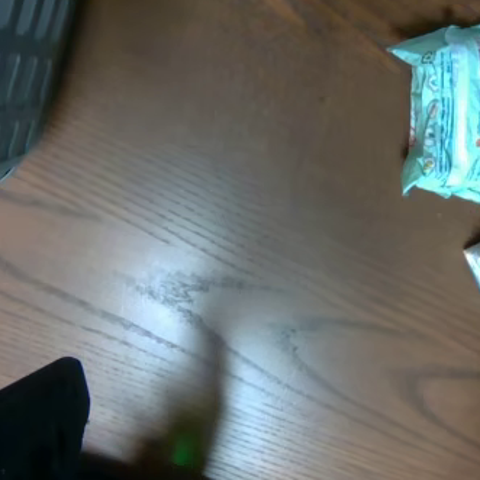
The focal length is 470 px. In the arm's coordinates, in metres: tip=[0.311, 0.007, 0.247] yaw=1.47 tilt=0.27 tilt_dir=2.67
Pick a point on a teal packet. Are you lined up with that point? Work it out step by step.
Teal packet: pixel (454, 57)
Where the gripper would land: (275, 195)
Gap right in the picture: about 0.113 m
Gap up in the picture: about 0.095 m
Picture right, in the arm's axes = (cos(yaw), sin(yaw)) = (cos(1.47), sin(1.47)) = (0.101, 0.995)
Picture up, in the arm's axes = (-sin(yaw), cos(yaw)) = (-0.995, 0.101)
Move = gap right * picture right + gap up * picture up = 0.113 * (0.101, 0.995) + 0.095 * (-0.995, 0.101) = (-0.083, 0.122) m
Target = tip + move = (0.311, 0.007) + (-0.083, 0.122) = (0.228, 0.129) m
Distance to move = sqrt((-0.083)^2 + 0.122^2) = 0.148 m
Lined up (within 0.02 m)? 0.148 >= 0.02, so no
